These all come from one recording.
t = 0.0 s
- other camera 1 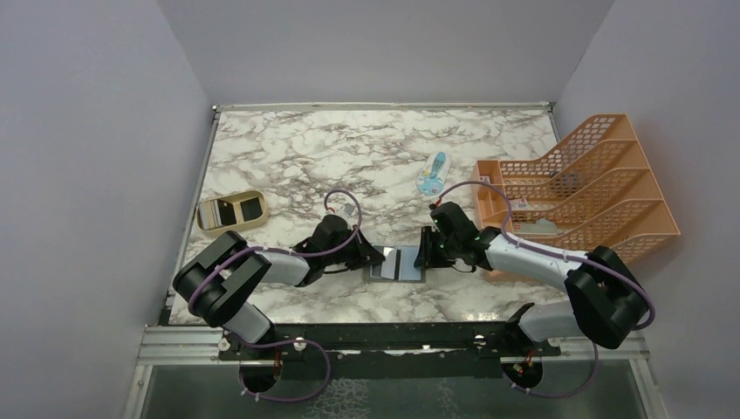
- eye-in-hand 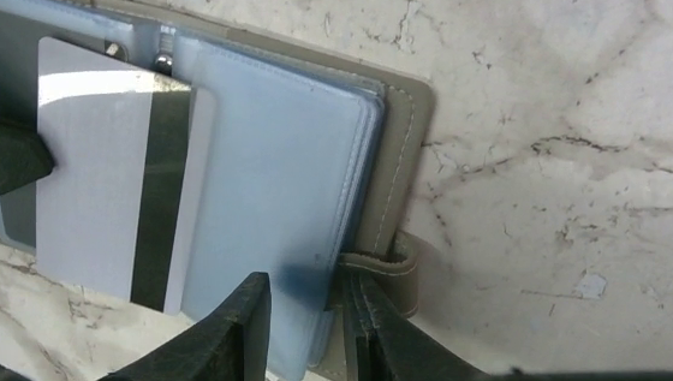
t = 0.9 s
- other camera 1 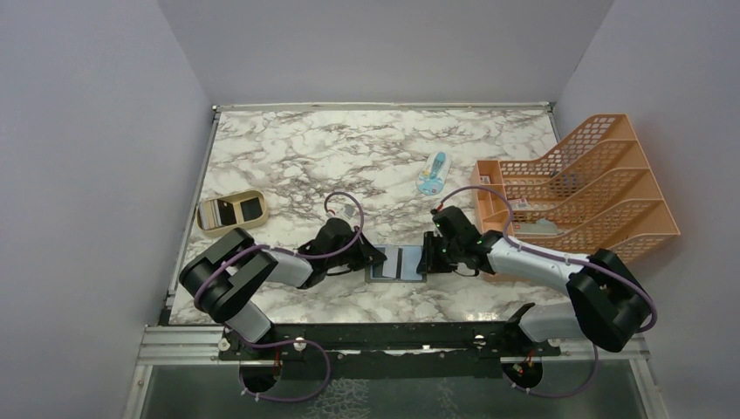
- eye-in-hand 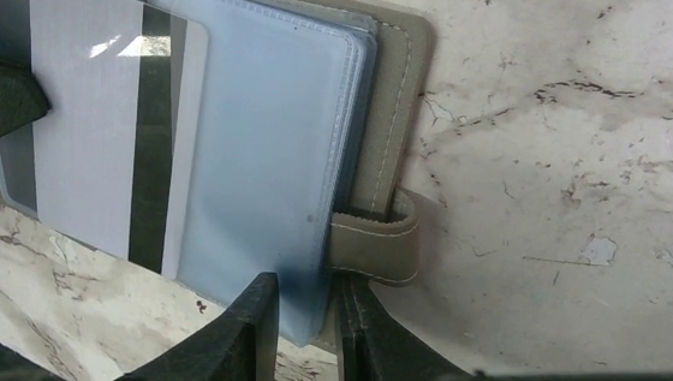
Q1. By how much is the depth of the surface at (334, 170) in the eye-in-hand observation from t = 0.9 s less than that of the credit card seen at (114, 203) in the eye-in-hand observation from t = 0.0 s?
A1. 36 mm

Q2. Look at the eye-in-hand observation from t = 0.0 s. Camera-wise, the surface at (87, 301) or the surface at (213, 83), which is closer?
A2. The surface at (213, 83)

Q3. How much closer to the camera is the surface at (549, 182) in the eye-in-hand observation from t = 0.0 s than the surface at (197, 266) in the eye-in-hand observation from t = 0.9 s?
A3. 34 mm

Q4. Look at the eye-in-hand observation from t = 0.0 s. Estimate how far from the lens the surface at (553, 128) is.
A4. 122 mm

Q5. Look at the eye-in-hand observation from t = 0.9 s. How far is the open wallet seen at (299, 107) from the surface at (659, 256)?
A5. 88 mm

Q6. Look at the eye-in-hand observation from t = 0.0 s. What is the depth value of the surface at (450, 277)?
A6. 147 mm

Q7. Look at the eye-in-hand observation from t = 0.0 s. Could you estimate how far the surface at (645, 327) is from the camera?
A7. 130 mm

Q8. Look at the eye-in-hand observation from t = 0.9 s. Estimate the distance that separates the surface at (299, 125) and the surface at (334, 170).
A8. 14 mm

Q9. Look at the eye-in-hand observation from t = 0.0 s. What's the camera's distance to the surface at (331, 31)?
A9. 135 mm

